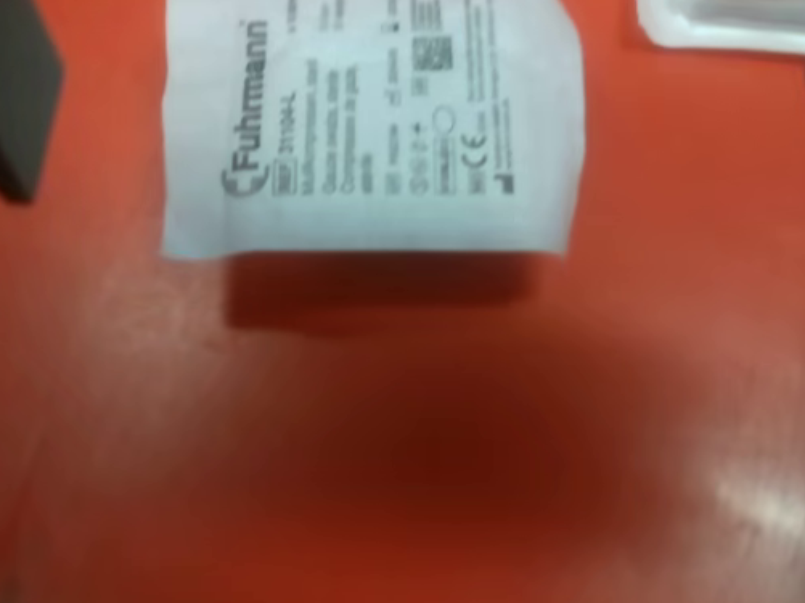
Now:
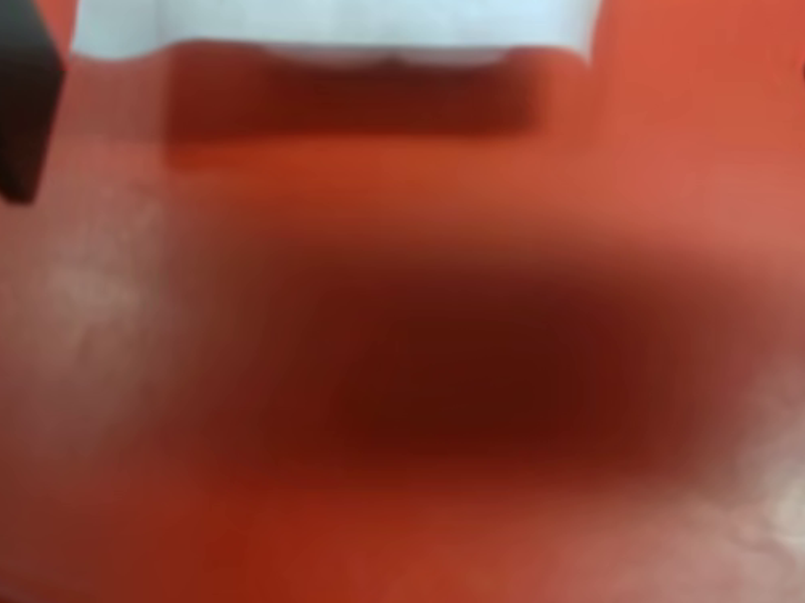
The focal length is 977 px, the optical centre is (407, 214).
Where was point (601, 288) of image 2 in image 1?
[579, 432]
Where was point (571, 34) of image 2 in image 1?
[550, 240]
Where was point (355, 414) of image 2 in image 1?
[384, 538]
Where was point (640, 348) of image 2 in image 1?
[609, 483]
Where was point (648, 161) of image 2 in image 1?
[619, 322]
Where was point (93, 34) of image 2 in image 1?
[177, 244]
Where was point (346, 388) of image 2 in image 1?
[376, 516]
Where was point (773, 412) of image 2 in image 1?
[714, 538]
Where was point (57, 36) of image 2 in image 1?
[142, 216]
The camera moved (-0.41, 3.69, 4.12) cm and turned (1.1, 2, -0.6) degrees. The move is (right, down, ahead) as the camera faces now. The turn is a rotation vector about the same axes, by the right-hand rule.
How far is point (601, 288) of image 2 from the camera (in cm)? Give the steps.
Match in image 1: (579, 432)
Lens distortion: small
Without the rotation = (579, 432) rotated by (-1.1, -2, 0.6) degrees = (542, 452)
Disparity in y = 452 - 288 = 164 px
Pixels from centre = 452 - 214 = 238 px
Depth = (focal length * move down - pixels from centre * move ahead) / disparity = (977 * 3.69 - 238 * 4.12) / 164 = (3605.13 - 980.56) / 164 = 2624.57 / 164 = 16.0 cm
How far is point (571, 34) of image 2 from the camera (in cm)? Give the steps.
Match in image 1: (550, 240)
Lens distortion: small
Without the rotation = (550, 240) rotated by (-1.1, -2, 0.6) degrees = (515, 260)
Disparity in y = 260 - 34 = 226 px
Pixels from centre = 260 - 214 = 46 px
Depth = (focal length * move down - pixels from centre * move ahead) / disparity = (977 * 3.69 - 46 * 4.12) / 226 = (3605.13 - 189.52) / 226 = 3415.61 / 226 = 15.1 cm
